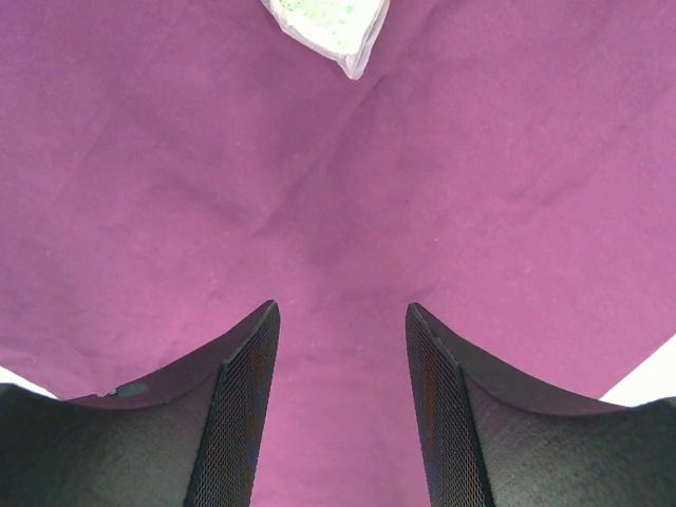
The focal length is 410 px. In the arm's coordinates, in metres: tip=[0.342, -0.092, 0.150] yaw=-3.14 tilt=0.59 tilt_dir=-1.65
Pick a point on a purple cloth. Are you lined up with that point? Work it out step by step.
Purple cloth: pixel (198, 171)
Spot straight below the gripper: (332, 231)
Gap right in the image: about -0.085 m
Gap up in the image: about 0.040 m
Image right, in the arm's axes = (cos(yaw), sin(yaw)) = (cos(-3.14), sin(-3.14)) = (-1.000, -0.002)
Image up, in the arm's axes = (-sin(yaw), cos(yaw)) = (0.002, -1.000)
Move = gap right * image right + gap up * image up = -0.085 * (-1.000, -0.002) + 0.040 * (0.002, -1.000) = (0.085, -0.040) m
Target = tip + move = (0.342, -0.092) + (0.085, -0.040) = (0.427, -0.132) m
Length of the move = sqrt(0.085^2 + (-0.040)^2) = 0.094 m
Lined up (within 0.02 m)? 0.094 >= 0.02, so no
